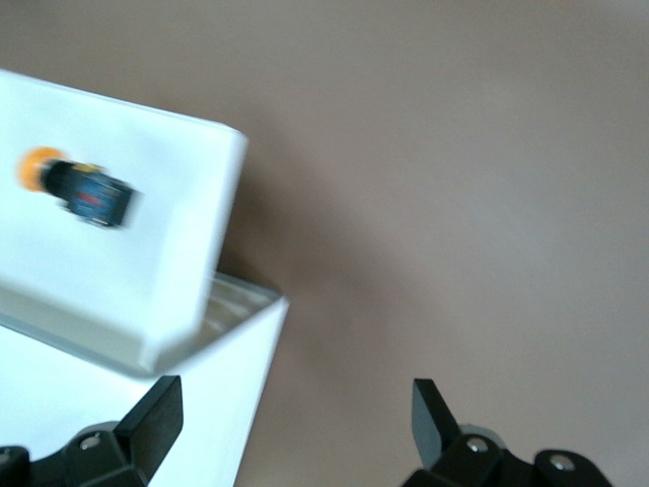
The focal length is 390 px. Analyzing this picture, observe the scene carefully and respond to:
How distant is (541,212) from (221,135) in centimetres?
35.4

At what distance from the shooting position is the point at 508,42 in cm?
43.3

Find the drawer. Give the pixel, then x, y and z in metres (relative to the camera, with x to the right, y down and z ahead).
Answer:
(193, 265), at (-0.109, 0.016, 0.319)

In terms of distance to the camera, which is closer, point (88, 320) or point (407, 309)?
point (88, 320)

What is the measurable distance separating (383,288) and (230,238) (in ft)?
0.702

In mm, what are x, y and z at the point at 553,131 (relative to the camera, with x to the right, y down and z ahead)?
(250, -126, 430)

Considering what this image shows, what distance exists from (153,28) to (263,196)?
0.912ft

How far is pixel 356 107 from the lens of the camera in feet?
1.565

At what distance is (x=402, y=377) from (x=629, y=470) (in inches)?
10.48

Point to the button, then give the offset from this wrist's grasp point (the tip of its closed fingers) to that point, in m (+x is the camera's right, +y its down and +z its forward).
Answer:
[75,188], offset (-0.181, -0.103, 0.133)

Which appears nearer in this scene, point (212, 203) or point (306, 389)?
point (212, 203)

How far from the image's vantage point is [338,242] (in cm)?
49.7

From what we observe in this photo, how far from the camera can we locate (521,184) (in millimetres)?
441

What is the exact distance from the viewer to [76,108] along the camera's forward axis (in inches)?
12.89

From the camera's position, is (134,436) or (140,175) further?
(140,175)

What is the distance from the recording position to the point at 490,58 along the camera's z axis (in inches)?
17.28

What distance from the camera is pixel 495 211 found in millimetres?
450

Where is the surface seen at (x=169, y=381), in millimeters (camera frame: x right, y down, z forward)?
(-57, 49, 141)

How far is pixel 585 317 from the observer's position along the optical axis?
0.437 m
